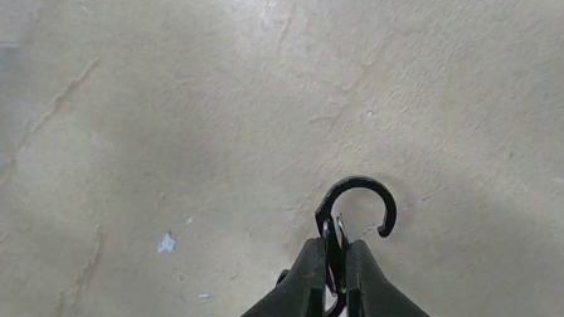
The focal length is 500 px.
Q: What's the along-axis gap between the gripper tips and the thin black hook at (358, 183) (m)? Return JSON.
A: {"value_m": 0.024}
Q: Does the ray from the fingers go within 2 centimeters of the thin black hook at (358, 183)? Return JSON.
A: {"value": true}
